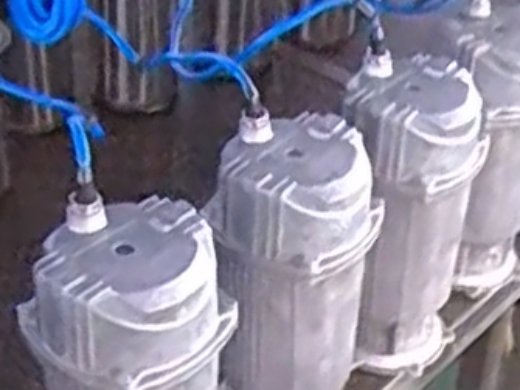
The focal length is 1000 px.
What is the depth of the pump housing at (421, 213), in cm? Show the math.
Endpoints: (406, 58), (421, 369)
True span ≈ 29.8 cm
Span in pixels = √((421 − 406)² + (369 − 58)²) = 311 px
Depth = focal length × true span / span in pixels = 1000 × 29.8 / 311 = 95.8 cm
